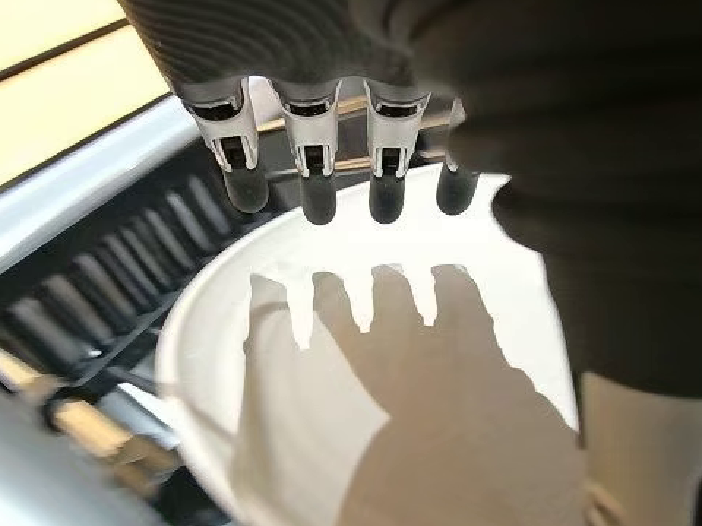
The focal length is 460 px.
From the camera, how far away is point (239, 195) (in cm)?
16.1

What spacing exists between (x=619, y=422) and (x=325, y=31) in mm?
74

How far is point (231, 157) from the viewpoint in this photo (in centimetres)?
15.1

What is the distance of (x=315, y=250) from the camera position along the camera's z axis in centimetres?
22.7

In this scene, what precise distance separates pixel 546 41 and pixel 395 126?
0.10m

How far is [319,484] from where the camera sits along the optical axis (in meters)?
0.13

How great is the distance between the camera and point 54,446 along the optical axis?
0.799ft

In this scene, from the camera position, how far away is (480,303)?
19.6 cm

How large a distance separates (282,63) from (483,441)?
12.3 cm

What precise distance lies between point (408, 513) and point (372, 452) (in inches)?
0.97

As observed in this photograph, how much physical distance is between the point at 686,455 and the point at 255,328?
0.503 feet

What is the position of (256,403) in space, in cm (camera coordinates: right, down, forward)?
(-3.4, 5.1, 16.0)

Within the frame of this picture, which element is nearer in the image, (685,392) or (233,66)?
(685,392)

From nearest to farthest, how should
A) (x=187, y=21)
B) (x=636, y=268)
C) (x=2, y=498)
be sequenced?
(x=636, y=268) < (x=187, y=21) < (x=2, y=498)

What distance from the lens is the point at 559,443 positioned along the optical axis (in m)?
0.14

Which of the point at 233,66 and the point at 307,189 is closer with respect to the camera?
the point at 233,66

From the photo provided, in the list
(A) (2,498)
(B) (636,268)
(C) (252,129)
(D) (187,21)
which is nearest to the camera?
(B) (636,268)

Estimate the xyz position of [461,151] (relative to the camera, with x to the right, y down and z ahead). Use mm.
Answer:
(15, -15, 66)

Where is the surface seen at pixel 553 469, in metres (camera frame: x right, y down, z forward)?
(0.060, 0.061, 0.132)

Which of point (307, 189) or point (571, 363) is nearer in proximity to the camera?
point (571, 363)

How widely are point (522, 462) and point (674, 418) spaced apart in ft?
0.29

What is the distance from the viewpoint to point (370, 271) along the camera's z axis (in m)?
0.21

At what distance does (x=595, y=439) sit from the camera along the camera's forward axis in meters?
0.07
